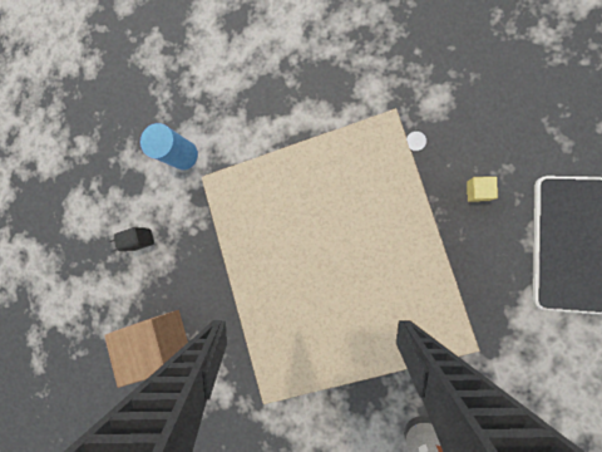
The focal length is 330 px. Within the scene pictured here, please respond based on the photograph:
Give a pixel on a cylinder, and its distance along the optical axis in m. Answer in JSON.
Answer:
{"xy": [168, 147], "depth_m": 0.378}

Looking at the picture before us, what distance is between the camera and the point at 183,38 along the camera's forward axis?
45.2cm

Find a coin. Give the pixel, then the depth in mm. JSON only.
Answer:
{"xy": [417, 141], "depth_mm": 389}

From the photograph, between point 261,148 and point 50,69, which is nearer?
point 261,148

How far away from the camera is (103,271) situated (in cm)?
45.2

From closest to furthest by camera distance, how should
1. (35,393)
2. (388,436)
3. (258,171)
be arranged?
(258,171) < (388,436) < (35,393)

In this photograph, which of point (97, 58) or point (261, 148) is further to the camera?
point (97, 58)

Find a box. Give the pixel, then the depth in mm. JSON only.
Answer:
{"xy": [334, 258], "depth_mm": 317}

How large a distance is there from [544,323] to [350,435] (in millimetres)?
252

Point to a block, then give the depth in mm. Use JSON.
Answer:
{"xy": [482, 188], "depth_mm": 354}

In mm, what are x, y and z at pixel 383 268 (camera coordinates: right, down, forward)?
(78, 39, 309)

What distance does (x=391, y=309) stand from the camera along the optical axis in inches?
12.03

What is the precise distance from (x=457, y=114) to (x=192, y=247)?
1.198 ft

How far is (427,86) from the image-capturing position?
1.290 feet

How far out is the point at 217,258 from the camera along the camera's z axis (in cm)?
42.5

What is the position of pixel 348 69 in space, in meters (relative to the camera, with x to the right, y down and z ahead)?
(0.060, -0.195, 0.411)

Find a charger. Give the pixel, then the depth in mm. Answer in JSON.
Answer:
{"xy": [133, 239], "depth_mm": 406}

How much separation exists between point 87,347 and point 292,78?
449 millimetres

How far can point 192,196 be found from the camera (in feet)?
1.431

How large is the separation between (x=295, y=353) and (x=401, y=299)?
4.49 inches

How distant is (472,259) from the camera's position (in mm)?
373

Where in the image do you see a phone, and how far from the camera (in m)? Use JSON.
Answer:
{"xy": [571, 244], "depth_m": 0.350}

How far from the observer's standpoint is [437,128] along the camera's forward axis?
388mm
